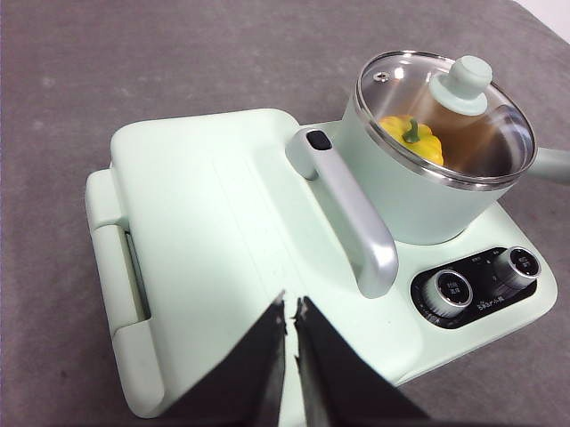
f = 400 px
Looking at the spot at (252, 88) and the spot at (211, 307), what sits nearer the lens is the spot at (211, 307).
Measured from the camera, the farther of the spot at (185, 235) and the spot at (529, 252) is the spot at (529, 252).
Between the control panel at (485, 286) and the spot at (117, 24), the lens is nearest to the control panel at (485, 286).
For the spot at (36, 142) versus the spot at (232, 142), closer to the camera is the spot at (232, 142).
